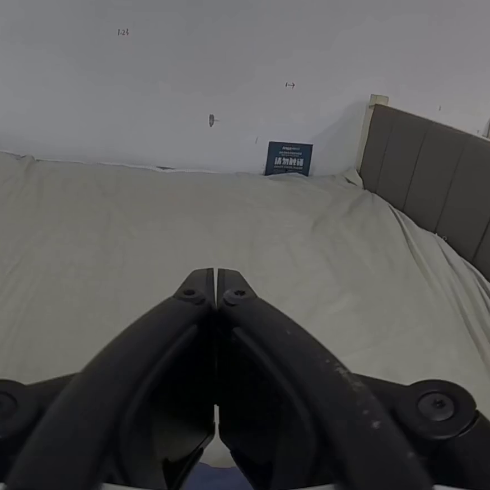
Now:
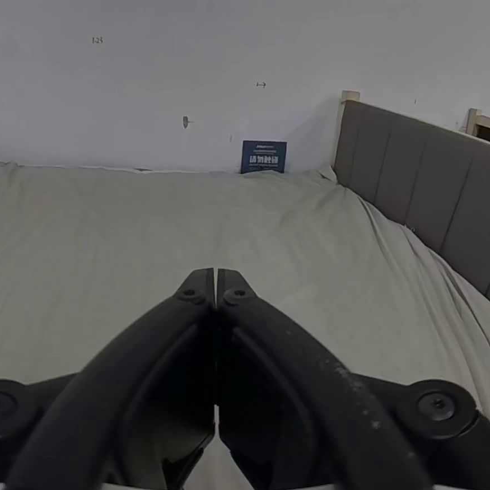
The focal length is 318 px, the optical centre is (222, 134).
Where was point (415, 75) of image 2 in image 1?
[441, 82]
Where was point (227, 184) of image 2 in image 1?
[255, 186]
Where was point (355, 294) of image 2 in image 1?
[394, 304]
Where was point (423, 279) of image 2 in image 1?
[458, 288]
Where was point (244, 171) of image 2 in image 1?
[269, 172]
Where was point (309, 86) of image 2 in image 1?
[337, 88]
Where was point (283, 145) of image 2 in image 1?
[309, 148]
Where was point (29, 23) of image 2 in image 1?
[51, 12]
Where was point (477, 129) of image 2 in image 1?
out of view
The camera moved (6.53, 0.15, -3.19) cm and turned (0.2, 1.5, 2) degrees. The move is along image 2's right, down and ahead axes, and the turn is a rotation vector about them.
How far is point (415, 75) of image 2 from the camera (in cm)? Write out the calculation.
Same point in image 1: (441, 82)
Lens distortion: too large to triangulate
Estimated depth ≈ 125.1 cm
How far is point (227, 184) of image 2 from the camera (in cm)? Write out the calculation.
Same point in image 1: (255, 186)
Lens distortion: small
With the camera's turn undone = (255, 186) rotated by (-0.2, -1.5, -2) degrees = (248, 186)
Disparity in x = 248 - 227 = 21 px
Pixels from centre = 248 - 222 = 26 px
Depth = (focal length · move right - pixels from centre · move ahead) / disparity = (318 · 6.53 - 26 · (-3.19)) / 21 = (2076.54 - (-82.94)) / 21 = 2159.48 / 21 = 102.8 cm
